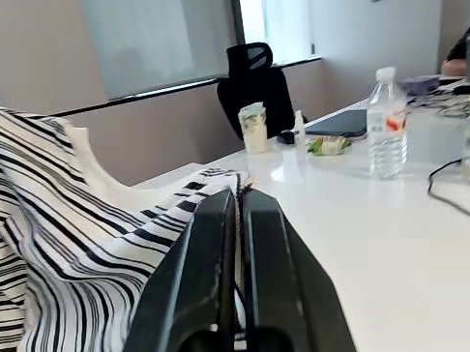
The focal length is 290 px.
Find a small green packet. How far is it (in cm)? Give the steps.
Location: (324, 146)
Opposite edges: (308, 146), (348, 146)
Apparent size = 348 - 308 = 40 px
Actual size ≈ 10.9 cm
Depth = focal length · actual size / apparent size = 290 · 10.9 / 40 = 79.0 cm
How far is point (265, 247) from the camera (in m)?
0.07
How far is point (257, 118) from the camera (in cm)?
90.0
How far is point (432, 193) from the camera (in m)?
0.53
